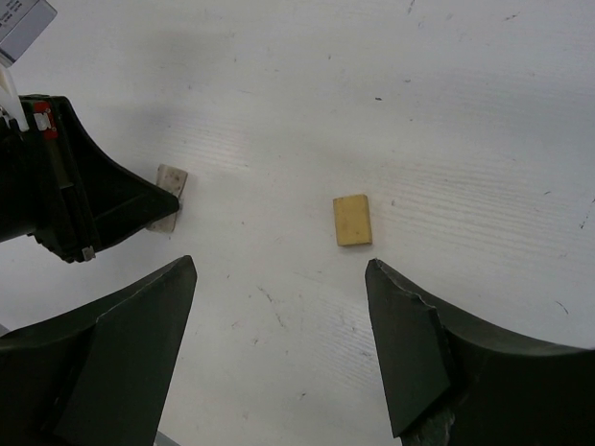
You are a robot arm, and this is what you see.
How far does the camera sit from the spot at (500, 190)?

23 centimetres

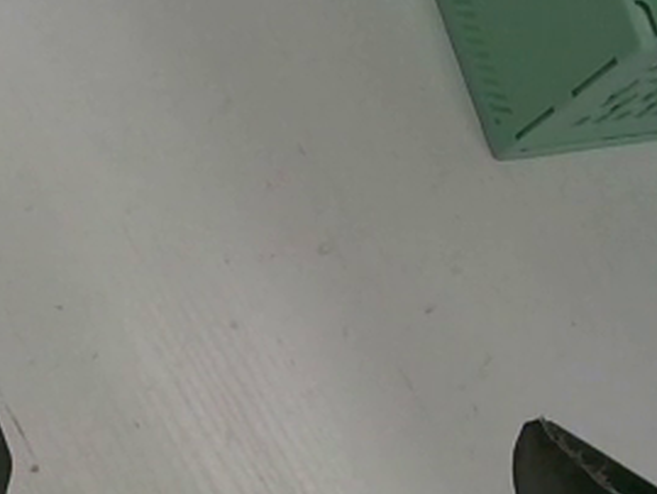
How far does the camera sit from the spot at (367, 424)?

34 centimetres

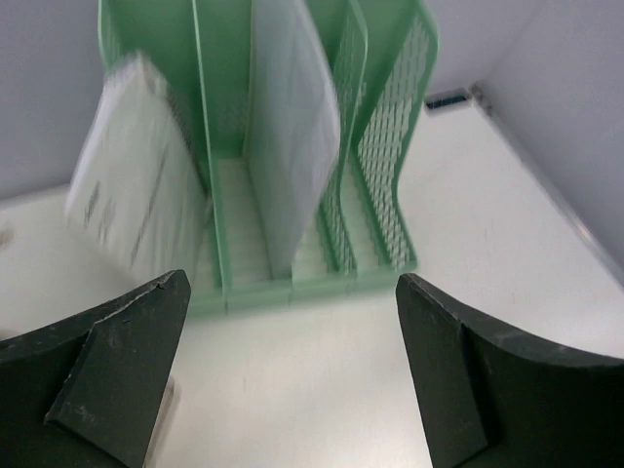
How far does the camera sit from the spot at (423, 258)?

58 centimetres

